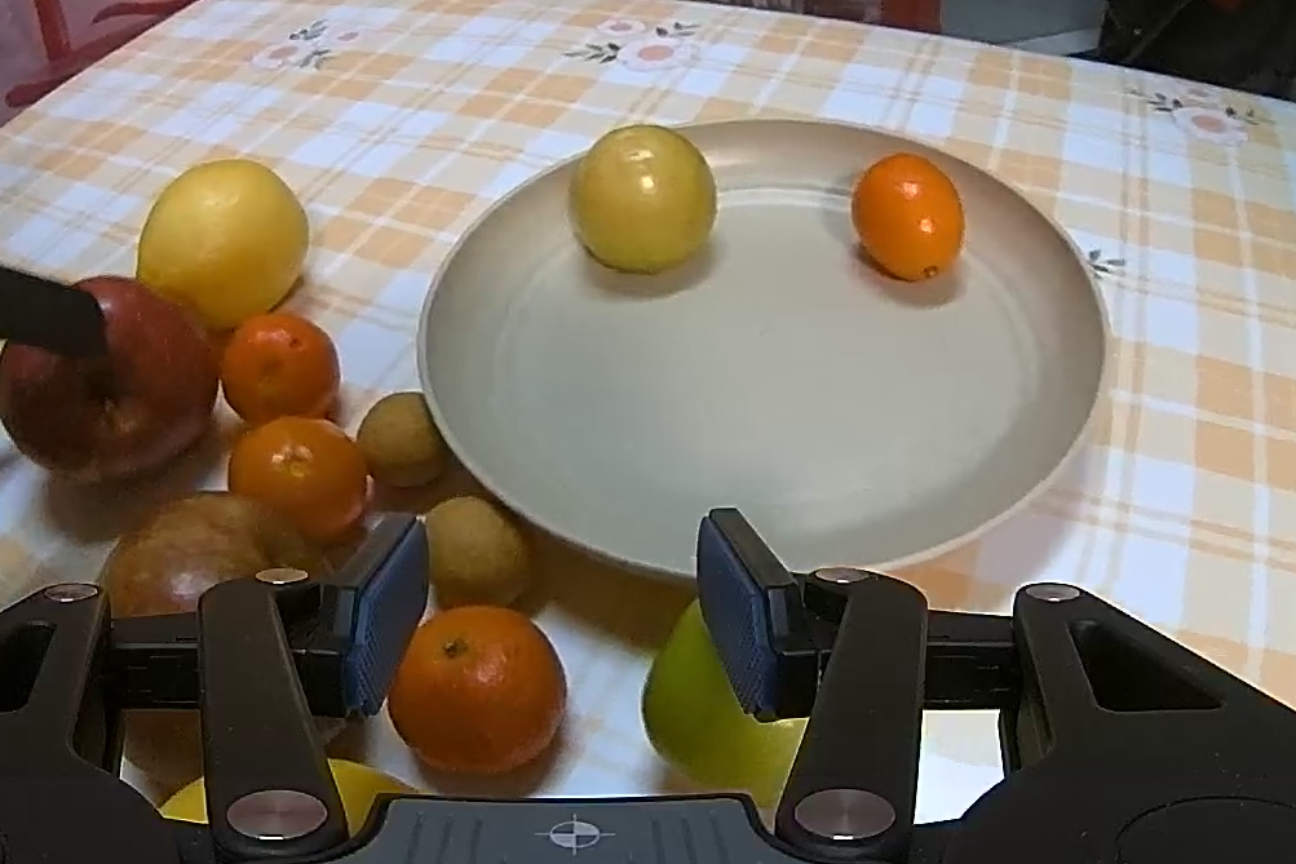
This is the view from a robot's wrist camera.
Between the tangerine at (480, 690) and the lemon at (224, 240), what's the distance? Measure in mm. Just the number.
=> 180
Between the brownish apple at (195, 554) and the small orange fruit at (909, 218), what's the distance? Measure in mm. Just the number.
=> 220
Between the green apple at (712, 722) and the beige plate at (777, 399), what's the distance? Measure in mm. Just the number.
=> 121
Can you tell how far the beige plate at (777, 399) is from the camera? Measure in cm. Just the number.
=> 26.6
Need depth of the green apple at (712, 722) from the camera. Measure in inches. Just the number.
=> 6.3
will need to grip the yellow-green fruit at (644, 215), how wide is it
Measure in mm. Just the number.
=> 47
